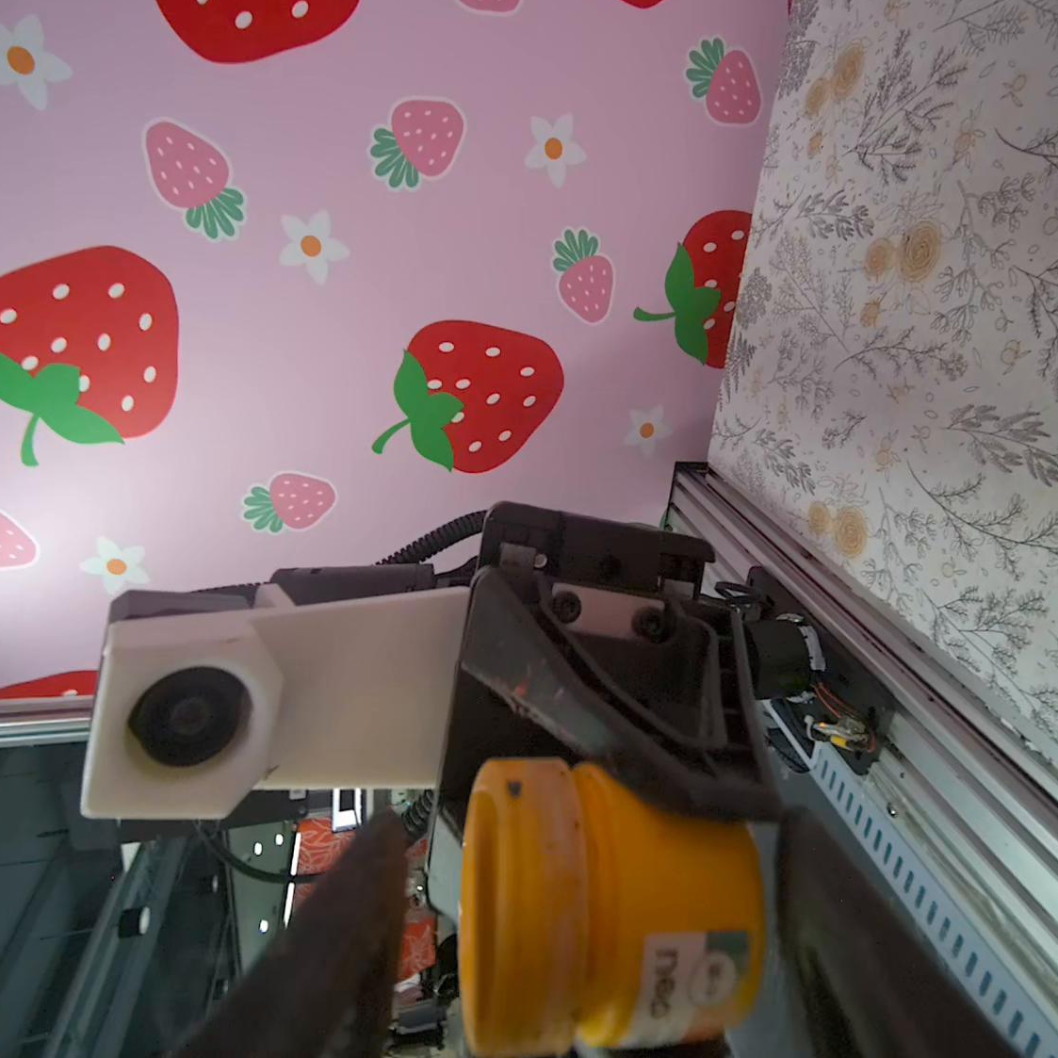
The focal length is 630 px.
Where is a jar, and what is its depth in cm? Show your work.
Position in the image: (612, 914)
Opposite edges: (461, 909), (765, 909)
Apparent span = 765 − 461 = 304 px
Physical span ≈ 4.2 cm
Depth = focal length × physical span / apparent span = 630 × 4.2 / 304 = 8.7 cm
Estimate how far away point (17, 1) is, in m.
0.501
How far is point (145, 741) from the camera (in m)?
0.124
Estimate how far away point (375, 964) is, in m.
0.086
